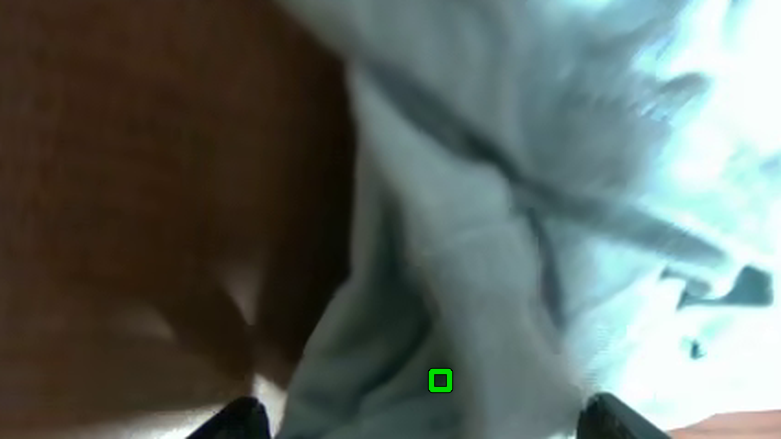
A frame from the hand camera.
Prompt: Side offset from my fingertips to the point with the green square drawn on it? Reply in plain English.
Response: I need to move sideways to line up with the point with the green square drawn on it, and the move is 0.3 centimeters to the right.

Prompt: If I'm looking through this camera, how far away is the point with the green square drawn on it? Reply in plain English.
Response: The estimated depth of the point with the green square drawn on it from the camera is 10.4 centimeters.

